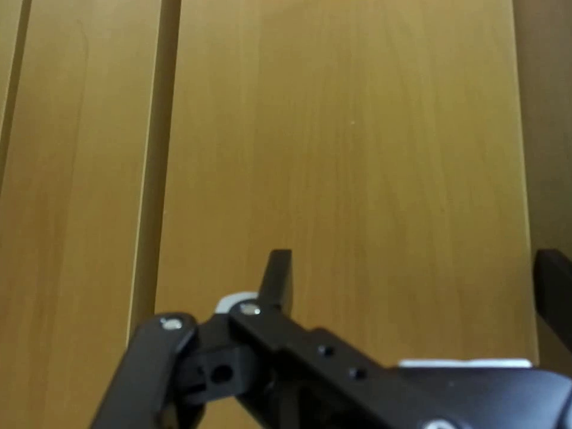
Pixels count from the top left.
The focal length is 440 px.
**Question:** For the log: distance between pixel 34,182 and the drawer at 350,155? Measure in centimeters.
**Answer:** 29.7

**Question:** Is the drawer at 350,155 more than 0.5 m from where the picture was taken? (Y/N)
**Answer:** N

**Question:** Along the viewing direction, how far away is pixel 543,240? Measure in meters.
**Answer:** 0.147

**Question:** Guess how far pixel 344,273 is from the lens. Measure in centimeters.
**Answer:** 19.0

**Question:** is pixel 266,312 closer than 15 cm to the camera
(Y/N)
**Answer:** Y

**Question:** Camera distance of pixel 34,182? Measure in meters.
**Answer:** 0.380

